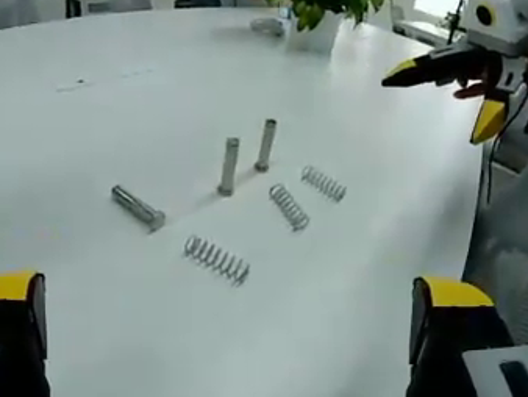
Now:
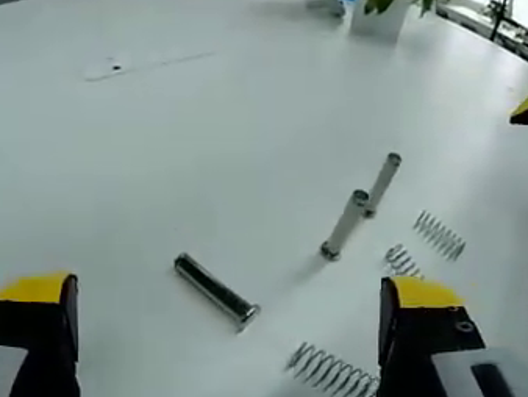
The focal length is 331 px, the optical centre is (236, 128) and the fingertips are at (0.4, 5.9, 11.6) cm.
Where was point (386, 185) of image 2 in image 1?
[270, 145]
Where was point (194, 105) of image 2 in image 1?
[141, 105]
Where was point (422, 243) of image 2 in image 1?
[305, 188]
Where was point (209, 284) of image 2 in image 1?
[133, 202]
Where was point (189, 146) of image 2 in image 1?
[133, 131]
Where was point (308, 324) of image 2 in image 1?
[203, 229]
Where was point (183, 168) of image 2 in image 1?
[126, 144]
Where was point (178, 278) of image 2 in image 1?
[113, 202]
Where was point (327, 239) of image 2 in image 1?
[221, 183]
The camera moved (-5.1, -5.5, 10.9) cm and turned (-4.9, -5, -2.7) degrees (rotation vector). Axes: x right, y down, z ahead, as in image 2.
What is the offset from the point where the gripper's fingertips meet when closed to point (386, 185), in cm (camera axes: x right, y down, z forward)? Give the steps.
Same point in image 1: (270, 145)
Lens distortion: too large to triangulate
Depth by eye ≈ 23.5 cm
Right of the camera ≈ 11.6 cm
Down from the camera ≈ 4.4 cm
From the fingertips = (right, down, depth) − fingertips = (11.6, 4.4, 23.5) − (0.4, 5.9, 11.6) = (11.2, -1.5, 11.9) cm
If I closed now, would that point be between the fingertips? no
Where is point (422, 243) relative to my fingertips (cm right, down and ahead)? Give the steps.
Same point in image 1: (305, 188)
Lens distortion: too large to triangulate
Depth by eye ≈ 23.1 cm
Right of the camera ≈ 15.4 cm
Down from the camera ≈ 9.5 cm
From the fingertips = (right, down, depth) − fingertips = (15.4, 9.5, 23.1) − (0.4, 5.9, 11.6) = (15.0, 3.6, 11.5) cm
If I closed now, would that point be between the fingertips? no
